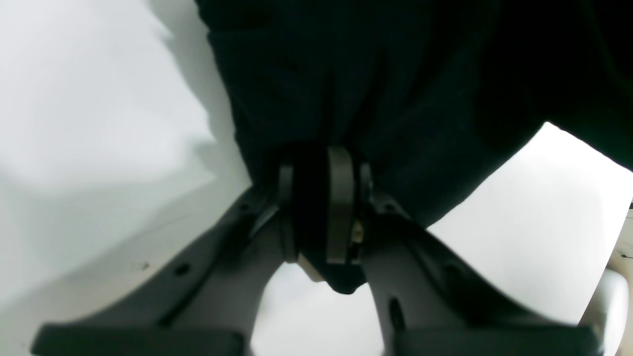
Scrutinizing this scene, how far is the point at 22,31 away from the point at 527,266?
0.28 metres

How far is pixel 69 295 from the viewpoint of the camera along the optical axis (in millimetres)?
88

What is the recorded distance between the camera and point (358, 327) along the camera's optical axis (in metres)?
0.14

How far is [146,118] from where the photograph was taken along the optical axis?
0.315 ft

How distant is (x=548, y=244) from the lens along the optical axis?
7.97 inches

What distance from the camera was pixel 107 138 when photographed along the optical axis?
91mm

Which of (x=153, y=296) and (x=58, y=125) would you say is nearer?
(x=153, y=296)

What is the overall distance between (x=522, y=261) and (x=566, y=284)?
2.83 inches

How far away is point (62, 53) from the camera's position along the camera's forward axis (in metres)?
0.08

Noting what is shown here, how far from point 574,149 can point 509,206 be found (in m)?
0.10

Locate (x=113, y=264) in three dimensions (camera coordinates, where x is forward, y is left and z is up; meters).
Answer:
(0.093, 0.073, -0.029)

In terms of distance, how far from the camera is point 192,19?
0.326 ft

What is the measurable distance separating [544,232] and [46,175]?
0.28m

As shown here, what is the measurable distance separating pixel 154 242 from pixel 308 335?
0.260 feet

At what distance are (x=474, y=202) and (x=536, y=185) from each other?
65mm

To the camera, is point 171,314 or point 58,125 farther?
point 58,125

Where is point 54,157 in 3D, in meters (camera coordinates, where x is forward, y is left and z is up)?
(0.085, 0.086, 0.007)

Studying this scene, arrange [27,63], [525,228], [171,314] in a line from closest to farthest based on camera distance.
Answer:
[171,314] → [27,63] → [525,228]

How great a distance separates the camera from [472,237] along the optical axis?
169 millimetres

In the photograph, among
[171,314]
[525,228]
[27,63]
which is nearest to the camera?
[171,314]

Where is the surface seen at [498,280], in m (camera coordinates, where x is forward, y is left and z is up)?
(0.179, -0.118, -0.067)

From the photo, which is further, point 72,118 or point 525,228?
point 525,228

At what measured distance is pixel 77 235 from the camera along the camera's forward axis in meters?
0.09
